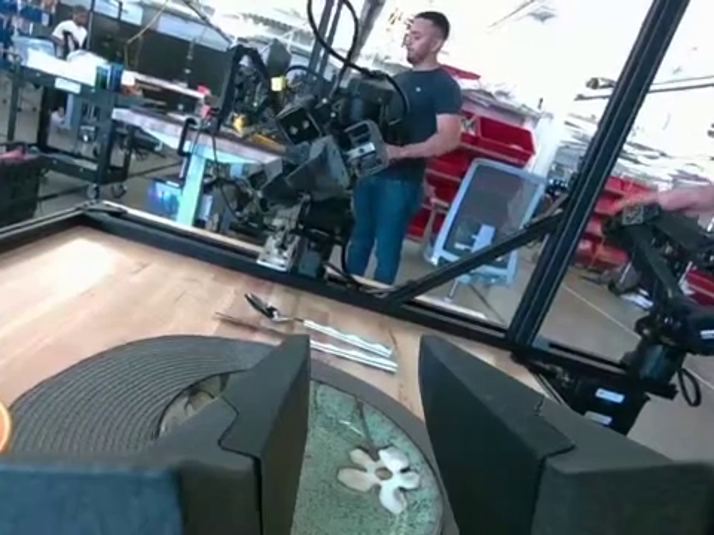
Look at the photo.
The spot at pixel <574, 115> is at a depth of 4202 millimetres.
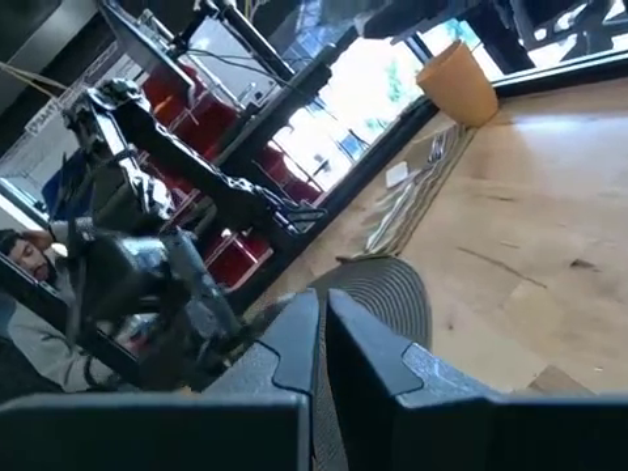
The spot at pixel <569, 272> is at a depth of 307 millimetres.
